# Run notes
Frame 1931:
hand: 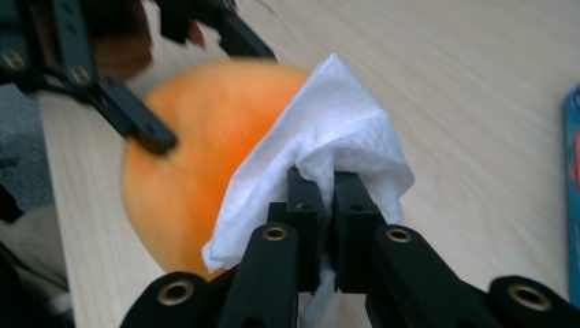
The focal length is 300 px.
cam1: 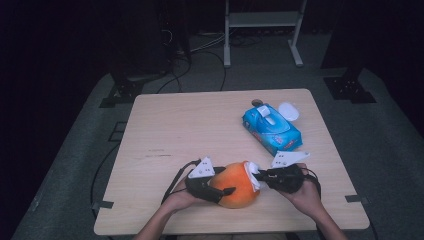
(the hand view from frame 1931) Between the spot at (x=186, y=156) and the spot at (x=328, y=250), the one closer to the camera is the spot at (x=328, y=250).
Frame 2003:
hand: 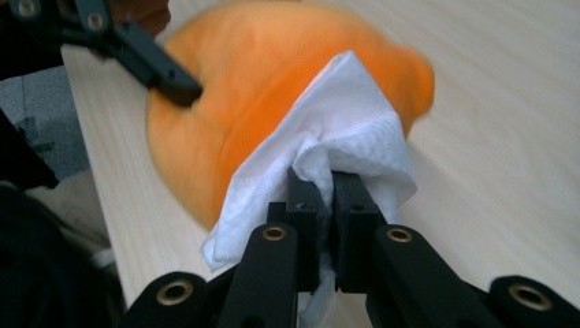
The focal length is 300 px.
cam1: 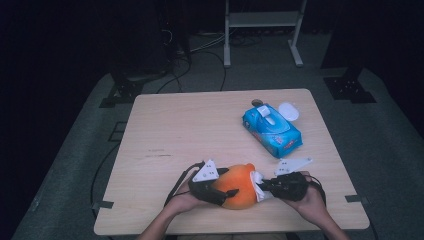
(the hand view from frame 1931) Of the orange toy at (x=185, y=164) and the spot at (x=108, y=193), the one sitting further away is the spot at (x=108, y=193).
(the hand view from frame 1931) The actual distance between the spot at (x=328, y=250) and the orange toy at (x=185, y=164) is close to 0.071 m.
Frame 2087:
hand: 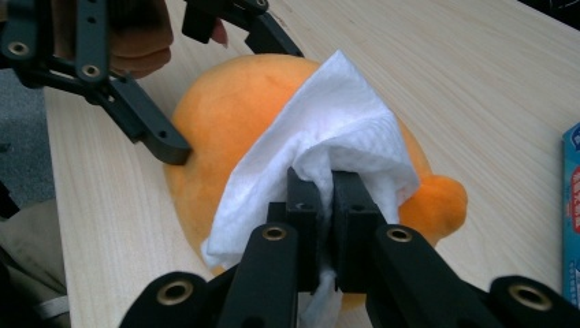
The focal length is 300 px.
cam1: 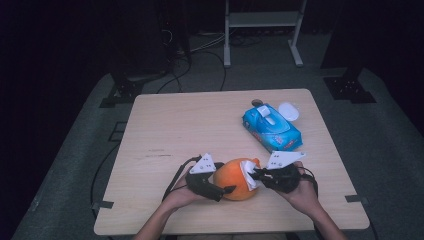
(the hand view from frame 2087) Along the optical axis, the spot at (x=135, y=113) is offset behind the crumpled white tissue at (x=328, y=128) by 0.023 m.
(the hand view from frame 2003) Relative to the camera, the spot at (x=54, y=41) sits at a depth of 0.121 m.
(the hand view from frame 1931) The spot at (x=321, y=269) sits 0.080 m from the camera.
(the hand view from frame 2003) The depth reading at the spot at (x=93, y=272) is 0.233 m.
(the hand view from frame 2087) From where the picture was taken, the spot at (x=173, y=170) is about 0.146 m away.
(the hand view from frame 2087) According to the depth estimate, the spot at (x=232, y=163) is 0.108 m from the camera.
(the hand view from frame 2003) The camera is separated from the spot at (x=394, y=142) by 0.092 m.
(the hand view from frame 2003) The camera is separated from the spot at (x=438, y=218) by 0.169 m.
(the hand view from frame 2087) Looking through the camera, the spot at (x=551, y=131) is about 0.270 m away.
